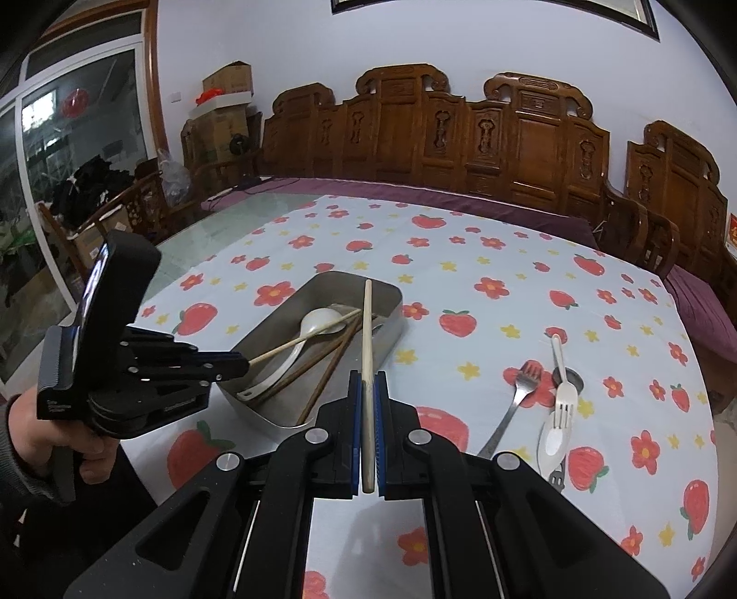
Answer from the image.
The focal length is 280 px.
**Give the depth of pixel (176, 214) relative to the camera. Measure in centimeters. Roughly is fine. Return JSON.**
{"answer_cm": 143}

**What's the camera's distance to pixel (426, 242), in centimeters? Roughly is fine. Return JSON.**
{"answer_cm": 54}

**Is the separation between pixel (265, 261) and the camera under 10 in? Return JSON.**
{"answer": false}

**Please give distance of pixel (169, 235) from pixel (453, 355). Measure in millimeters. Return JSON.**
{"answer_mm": 1544}

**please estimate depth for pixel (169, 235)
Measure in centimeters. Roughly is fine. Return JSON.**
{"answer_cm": 122}

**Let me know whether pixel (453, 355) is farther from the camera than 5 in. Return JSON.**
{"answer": true}

